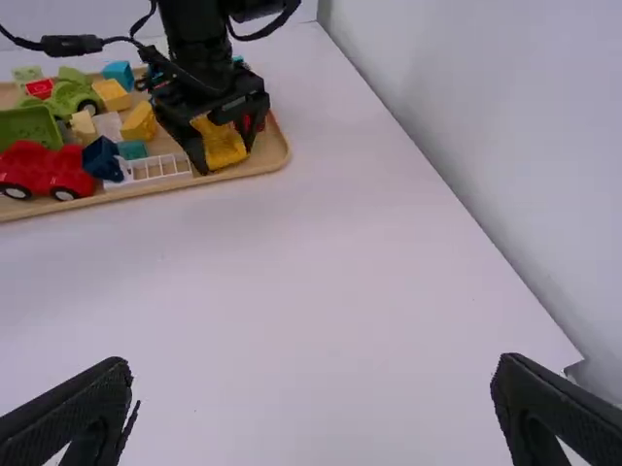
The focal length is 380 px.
* **the shallow tan wooden tray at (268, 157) forward distance from tips along the gripper's pointing direction:** 16 in
* **the red vehicle distance from fingertips:** 17 in
* **L/R of the shallow tan wooden tray w.r.t. gripper:** left
